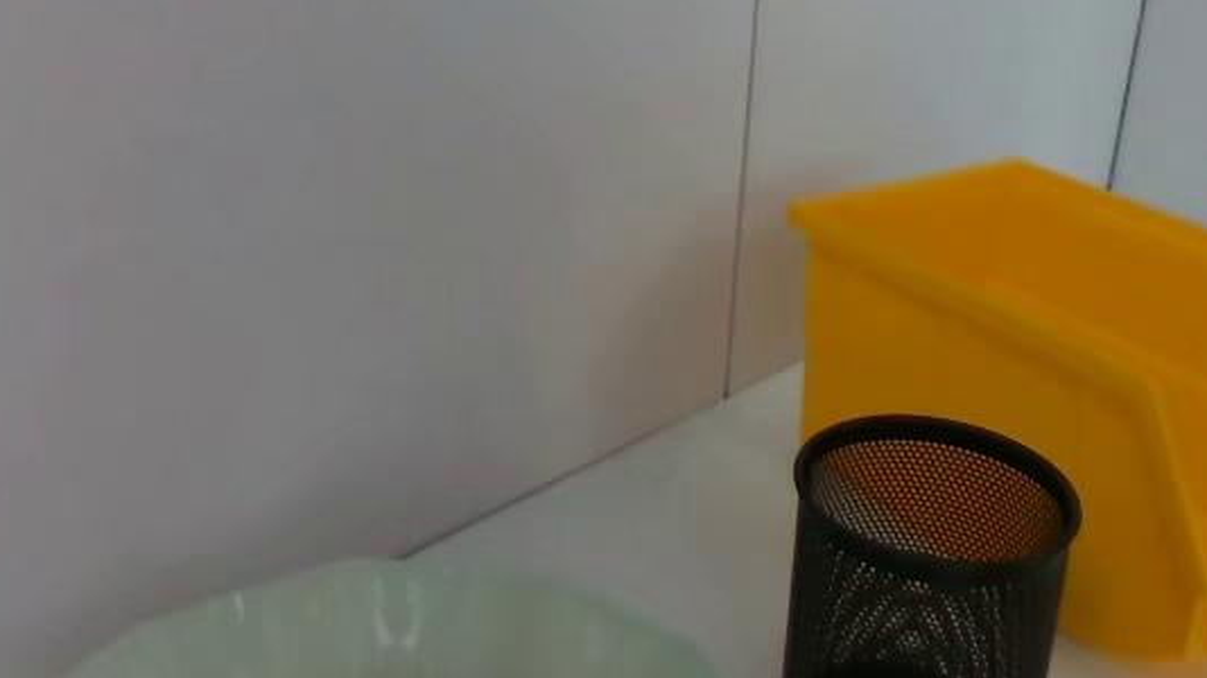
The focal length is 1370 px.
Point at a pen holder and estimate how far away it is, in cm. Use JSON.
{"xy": [930, 593], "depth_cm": 37.7}
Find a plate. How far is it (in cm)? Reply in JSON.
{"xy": [355, 638], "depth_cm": 42.8}
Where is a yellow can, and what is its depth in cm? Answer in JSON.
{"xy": [1099, 367], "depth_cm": 45.7}
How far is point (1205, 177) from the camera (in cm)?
88.1
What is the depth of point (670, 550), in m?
0.549
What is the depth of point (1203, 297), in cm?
56.5
